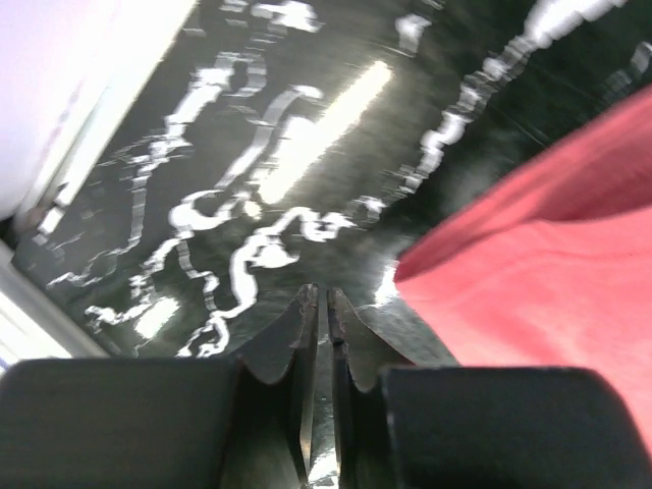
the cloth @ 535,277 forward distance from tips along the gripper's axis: 2.1cm
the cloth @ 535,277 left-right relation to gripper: Right
